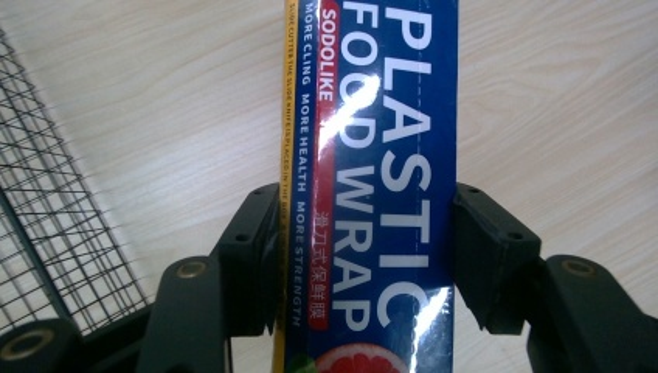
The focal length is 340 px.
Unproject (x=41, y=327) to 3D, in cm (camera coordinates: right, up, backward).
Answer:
(-4.8, -2.4, -5.6)

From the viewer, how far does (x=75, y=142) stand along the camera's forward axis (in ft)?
0.73

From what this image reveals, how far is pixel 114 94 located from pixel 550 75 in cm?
33.1

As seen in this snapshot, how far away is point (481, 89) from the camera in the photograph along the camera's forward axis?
0.865ft

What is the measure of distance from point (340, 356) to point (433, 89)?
0.248 feet

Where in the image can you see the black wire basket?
(53, 233)

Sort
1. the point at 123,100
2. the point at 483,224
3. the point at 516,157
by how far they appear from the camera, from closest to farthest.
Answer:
the point at 483,224, the point at 123,100, the point at 516,157

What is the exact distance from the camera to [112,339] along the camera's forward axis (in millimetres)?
61

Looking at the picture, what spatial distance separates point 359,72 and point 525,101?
23.4 centimetres

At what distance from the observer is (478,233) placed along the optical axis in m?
0.08

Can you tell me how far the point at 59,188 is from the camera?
0.22 metres

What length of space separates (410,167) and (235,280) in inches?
2.09

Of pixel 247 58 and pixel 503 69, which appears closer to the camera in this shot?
pixel 247 58

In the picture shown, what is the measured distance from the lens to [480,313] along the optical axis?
0.08 metres

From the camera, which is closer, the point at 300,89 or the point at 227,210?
the point at 300,89

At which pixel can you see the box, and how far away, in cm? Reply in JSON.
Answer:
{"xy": [388, 156], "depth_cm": 9.1}

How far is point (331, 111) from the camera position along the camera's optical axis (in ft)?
0.29

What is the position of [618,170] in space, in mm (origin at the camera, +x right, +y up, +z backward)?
(242, 14, -280)

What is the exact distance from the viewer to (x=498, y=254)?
0.234 ft
